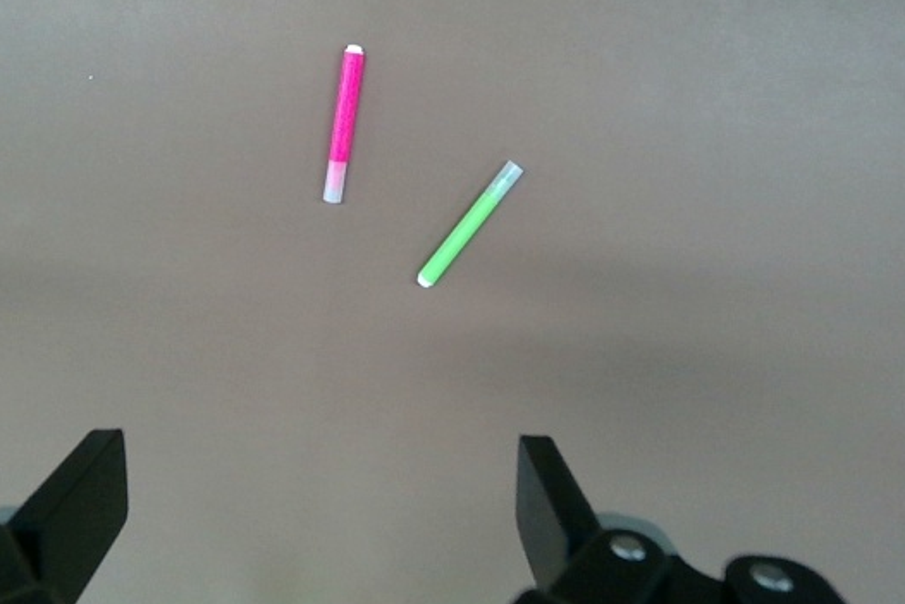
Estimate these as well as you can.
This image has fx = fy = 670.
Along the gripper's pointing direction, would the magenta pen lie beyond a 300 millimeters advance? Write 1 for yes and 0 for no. 1
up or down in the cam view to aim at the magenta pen up
